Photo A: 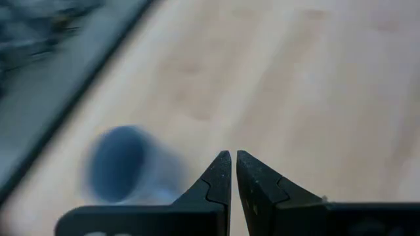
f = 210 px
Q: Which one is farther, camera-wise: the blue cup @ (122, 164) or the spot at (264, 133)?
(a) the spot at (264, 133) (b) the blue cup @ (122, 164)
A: (a) the spot at (264, 133)
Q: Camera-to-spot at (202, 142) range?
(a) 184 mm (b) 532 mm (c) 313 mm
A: (c) 313 mm
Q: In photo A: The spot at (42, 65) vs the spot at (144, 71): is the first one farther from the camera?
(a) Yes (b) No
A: (a) Yes
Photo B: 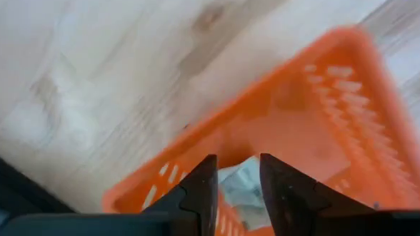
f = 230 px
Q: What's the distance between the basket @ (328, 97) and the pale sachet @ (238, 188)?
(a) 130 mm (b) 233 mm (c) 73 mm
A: (c) 73 mm
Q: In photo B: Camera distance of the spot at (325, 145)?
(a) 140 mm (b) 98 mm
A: (a) 140 mm
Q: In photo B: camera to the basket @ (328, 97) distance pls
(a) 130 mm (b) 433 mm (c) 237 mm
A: (a) 130 mm
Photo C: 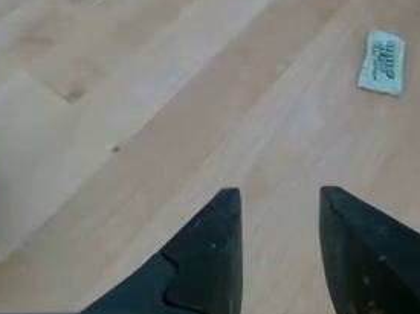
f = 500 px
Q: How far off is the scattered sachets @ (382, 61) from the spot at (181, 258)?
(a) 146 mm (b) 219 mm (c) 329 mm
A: (c) 329 mm
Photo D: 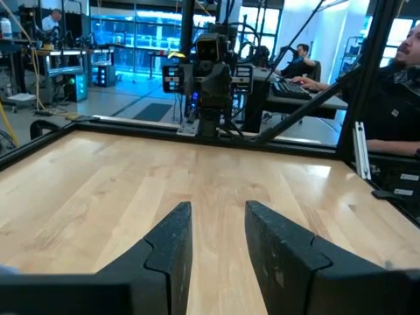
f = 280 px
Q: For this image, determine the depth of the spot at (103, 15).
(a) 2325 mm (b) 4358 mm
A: (b) 4358 mm
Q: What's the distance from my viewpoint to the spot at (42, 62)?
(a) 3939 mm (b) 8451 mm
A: (a) 3939 mm
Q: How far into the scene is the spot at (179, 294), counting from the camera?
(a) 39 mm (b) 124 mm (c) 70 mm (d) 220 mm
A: (c) 70 mm
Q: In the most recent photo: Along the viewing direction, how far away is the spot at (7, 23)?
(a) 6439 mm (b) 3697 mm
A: (b) 3697 mm
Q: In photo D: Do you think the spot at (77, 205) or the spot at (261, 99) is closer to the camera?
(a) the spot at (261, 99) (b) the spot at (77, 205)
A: (b) the spot at (77, 205)
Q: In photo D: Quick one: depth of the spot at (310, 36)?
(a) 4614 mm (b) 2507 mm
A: (a) 4614 mm
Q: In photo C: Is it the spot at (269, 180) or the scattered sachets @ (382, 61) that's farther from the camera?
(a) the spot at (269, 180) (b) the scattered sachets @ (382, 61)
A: (b) the scattered sachets @ (382, 61)
